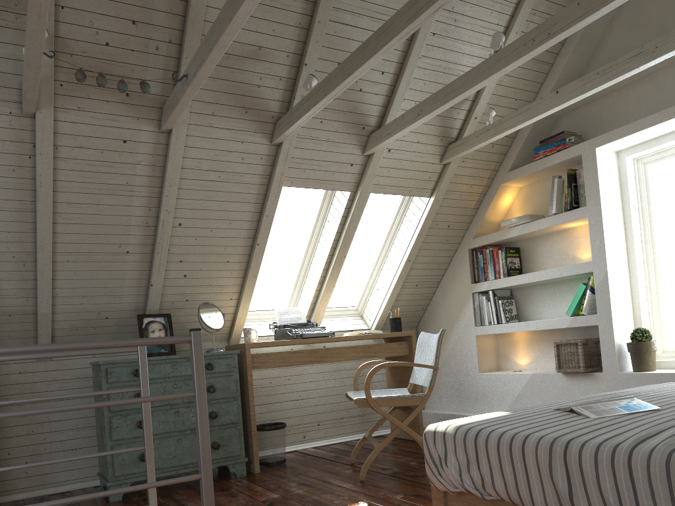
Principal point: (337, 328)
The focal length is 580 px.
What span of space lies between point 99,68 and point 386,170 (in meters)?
1.74

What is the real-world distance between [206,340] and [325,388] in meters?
1.01

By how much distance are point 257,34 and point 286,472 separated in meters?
2.40

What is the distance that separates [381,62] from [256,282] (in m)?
1.52

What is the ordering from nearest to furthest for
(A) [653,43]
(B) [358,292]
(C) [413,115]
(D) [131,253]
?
(A) [653,43] → (C) [413,115] → (D) [131,253] → (B) [358,292]

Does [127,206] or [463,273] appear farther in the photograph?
[463,273]

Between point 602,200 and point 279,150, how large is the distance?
1.90 m

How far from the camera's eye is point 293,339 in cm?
412

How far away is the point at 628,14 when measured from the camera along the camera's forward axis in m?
3.40

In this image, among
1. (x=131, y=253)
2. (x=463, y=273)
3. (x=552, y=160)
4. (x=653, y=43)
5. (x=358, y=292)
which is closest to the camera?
(x=653, y=43)

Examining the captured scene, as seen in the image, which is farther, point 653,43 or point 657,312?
point 657,312

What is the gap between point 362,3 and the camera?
2871 millimetres

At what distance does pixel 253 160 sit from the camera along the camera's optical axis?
321cm

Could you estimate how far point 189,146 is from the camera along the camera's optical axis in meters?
3.00

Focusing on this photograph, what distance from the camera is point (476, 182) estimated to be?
13.3 ft

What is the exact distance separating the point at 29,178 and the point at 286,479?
6.73 feet

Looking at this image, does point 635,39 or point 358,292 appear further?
point 358,292

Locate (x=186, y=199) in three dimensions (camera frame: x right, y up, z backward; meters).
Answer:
(-0.83, 0.71, -3.21)

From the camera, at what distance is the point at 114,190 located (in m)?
3.00

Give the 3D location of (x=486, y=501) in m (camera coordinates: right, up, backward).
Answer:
(0.46, -0.53, -1.79)

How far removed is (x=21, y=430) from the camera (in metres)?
3.42

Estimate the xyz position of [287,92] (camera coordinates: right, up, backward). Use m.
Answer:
(-0.26, 1.23, -3.03)

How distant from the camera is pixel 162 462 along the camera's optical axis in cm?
326
